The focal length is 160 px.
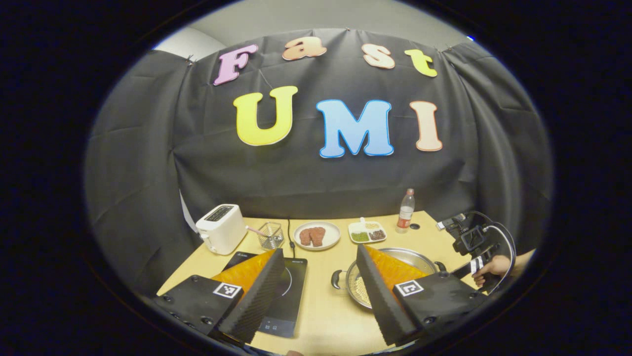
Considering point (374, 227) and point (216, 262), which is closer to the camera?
point (216, 262)

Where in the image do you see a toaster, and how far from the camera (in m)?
(220, 228), 0.496 m

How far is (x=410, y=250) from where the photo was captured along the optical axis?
1.384 feet

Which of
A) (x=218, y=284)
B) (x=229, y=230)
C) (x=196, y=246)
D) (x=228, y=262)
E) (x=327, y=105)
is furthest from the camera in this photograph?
(x=196, y=246)

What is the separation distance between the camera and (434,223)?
62.4cm

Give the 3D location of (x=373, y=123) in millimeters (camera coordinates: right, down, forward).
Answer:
(267, -302, 658)

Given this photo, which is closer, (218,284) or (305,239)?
(218,284)

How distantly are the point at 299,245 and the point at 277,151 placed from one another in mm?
486

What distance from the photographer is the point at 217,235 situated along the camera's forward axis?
47.9cm

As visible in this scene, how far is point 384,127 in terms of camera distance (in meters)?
0.66

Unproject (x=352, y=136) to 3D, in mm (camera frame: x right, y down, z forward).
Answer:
(167, -230, 685)

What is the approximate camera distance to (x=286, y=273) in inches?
16.00

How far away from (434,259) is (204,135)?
50.16 inches

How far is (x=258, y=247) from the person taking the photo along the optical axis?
60.1cm

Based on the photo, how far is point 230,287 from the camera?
6.7 centimetres

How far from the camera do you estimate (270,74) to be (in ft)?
2.10

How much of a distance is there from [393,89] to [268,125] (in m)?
0.67

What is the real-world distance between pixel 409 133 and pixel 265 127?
713 mm

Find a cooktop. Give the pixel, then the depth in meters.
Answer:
(283, 296), 0.312 meters
